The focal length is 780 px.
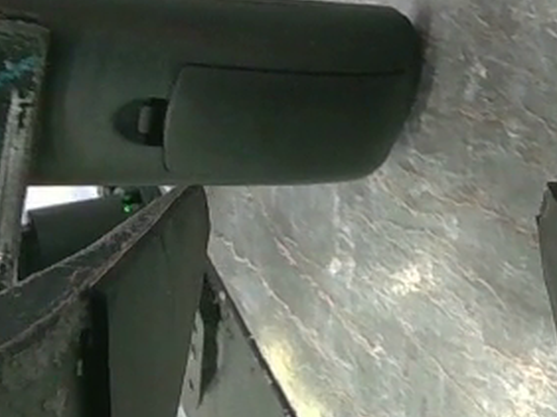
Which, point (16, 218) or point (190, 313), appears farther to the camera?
point (16, 218)

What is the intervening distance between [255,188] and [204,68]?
14.6 cm

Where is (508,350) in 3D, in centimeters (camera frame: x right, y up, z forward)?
(5.4, -3.3, 18.1)

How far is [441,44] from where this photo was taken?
0.595 ft

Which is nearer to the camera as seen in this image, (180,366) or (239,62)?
(180,366)

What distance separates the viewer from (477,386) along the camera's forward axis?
196 mm

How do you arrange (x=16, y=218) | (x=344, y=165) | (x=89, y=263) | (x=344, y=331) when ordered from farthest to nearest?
1. (x=344, y=331)
2. (x=344, y=165)
3. (x=16, y=218)
4. (x=89, y=263)

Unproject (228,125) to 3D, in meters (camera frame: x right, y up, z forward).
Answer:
(-0.011, 0.019, 0.176)

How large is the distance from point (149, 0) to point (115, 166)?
0.121ft

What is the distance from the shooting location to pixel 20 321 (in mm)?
92

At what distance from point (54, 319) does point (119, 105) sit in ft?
0.27

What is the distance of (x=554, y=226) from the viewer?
5.19 inches

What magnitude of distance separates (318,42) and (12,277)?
0.08 m

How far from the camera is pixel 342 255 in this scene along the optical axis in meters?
0.25

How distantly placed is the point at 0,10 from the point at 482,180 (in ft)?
0.36

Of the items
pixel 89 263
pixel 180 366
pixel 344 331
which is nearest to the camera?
pixel 89 263

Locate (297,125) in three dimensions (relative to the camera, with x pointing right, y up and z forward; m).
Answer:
(0.005, 0.019, 0.181)

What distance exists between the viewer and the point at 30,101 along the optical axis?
0.516ft

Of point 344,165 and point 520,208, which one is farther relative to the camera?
point 344,165

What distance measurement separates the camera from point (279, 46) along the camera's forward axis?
6.83 inches

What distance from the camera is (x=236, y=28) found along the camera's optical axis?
171 mm

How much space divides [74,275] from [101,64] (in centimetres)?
6.9

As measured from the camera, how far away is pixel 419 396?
22.3cm
